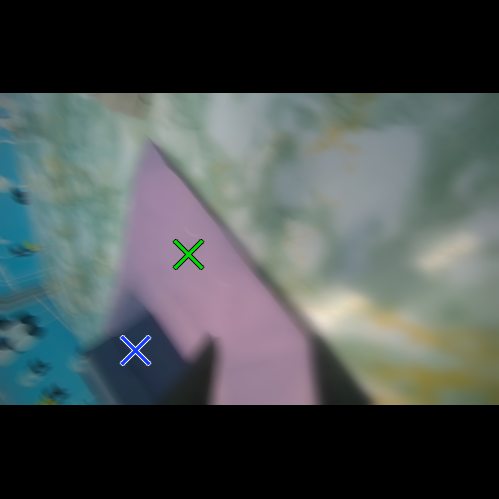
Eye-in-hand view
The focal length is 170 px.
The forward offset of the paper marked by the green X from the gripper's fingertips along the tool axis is 9 cm.
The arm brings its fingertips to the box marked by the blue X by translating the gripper 17 cm to the left, 13 cm down and 8 cm forward.
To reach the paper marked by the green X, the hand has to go left.
